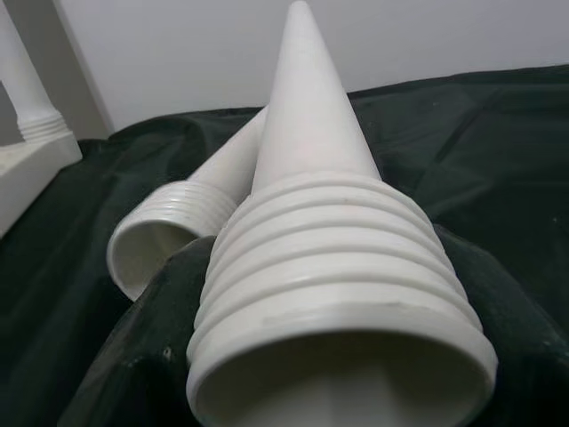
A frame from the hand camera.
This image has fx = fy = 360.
**Can you tell me which is farther away, the spot at (491, 393) or the spot at (202, 30)? Answer in a sentence.**
Comparing the spot at (202, 30) and the spot at (491, 393), the more distant object is the spot at (202, 30).

**How far would I have to move to get from the spot at (462, 284) to the spot at (491, 393) in a straight line in m? Answer in a sentence.**
The Euclidean distance from the spot at (462, 284) to the spot at (491, 393) measures 0.02 m.

**How far does the camera sit from the spot at (200, 278) in m? Answer in a sentence.**
The range from the camera to the spot at (200, 278) is 0.07 m.

**Depth reading at the spot at (187, 289) in m? Answer in a sentence.**
The spot at (187, 289) appears at a camera distance of 0.06 m.

**camera to the spot at (295, 193) distance pls
(in m) Answer in a sentence.**
Relative to the camera, the spot at (295, 193) sits at a depth of 0.06 m.

